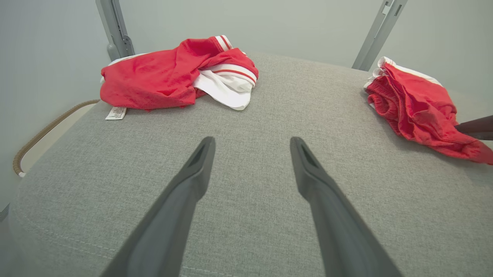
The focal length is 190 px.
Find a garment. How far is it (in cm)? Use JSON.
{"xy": [160, 79], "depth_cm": 28.6}
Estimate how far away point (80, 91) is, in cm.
58.6
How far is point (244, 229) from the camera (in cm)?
18.5
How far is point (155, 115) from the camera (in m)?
0.268
